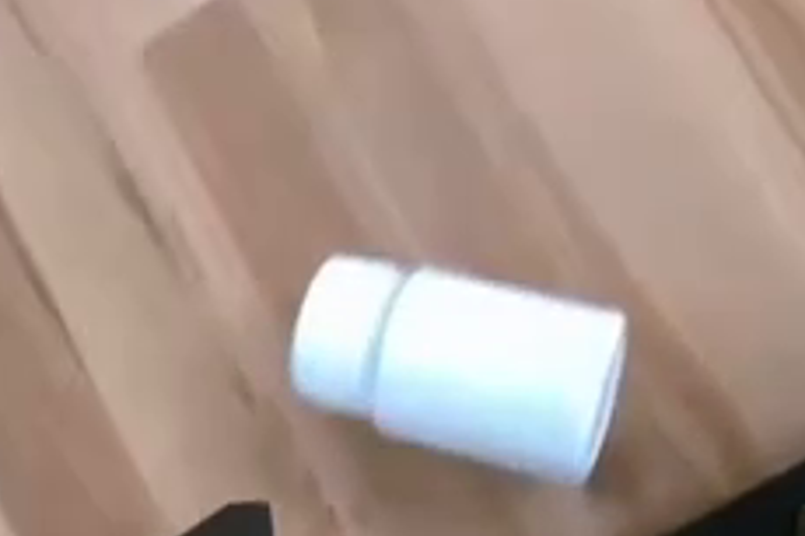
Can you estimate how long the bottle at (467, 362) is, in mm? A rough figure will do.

74 millimeters

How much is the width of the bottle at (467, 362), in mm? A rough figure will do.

38 millimeters

